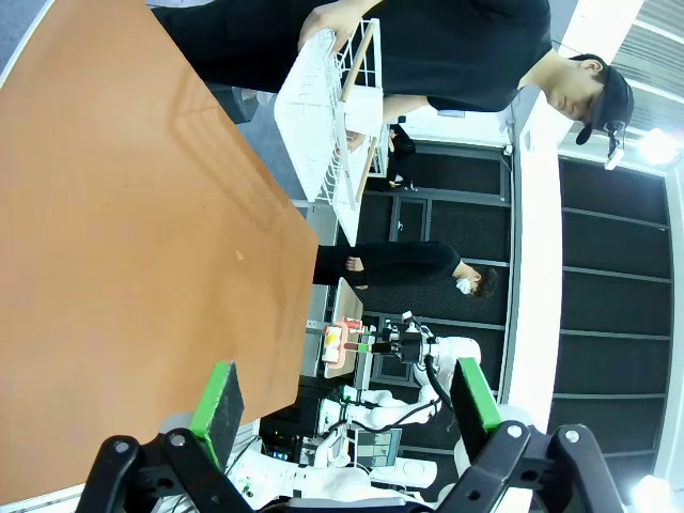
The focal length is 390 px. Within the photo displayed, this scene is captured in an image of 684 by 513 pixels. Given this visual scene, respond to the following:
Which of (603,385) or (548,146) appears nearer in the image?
(603,385)

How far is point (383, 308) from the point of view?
136.35 inches

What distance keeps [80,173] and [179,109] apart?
0.686 feet

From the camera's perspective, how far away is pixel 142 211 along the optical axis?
459 mm

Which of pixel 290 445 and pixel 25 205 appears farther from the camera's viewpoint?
pixel 290 445

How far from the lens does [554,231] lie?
3.236 m

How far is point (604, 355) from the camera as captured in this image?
2.929m

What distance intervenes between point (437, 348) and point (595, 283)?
2906 millimetres

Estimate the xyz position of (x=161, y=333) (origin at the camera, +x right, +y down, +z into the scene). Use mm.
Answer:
(-266, 106, 526)

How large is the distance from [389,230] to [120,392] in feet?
10.981

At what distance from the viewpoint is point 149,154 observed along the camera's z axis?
17.89 inches

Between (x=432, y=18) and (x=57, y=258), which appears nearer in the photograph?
(x=57, y=258)

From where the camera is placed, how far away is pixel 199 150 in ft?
1.884

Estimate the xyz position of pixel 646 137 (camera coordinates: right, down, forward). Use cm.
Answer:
(303.1, -124.4, 286.0)

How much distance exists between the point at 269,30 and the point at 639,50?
3.130 m

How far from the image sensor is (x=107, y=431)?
39.9 cm

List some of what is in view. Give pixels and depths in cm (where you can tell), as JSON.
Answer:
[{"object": "table", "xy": [108, 267], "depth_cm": 40.5}, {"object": "rack", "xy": [320, 117]}]

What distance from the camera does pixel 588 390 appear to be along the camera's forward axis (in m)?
2.894
